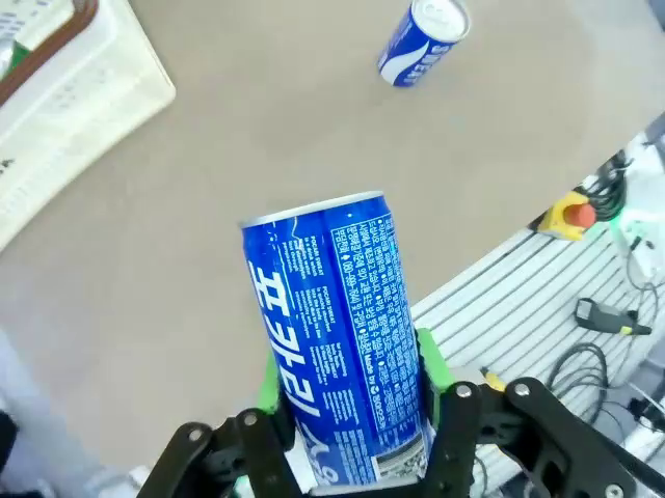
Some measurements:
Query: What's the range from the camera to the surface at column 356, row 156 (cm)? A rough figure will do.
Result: 39 centimetres
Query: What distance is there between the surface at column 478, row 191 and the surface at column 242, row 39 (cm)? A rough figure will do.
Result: 32 centimetres
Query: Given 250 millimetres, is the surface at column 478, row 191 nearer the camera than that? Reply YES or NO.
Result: NO
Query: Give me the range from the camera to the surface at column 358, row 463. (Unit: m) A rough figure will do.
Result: 0.12 metres
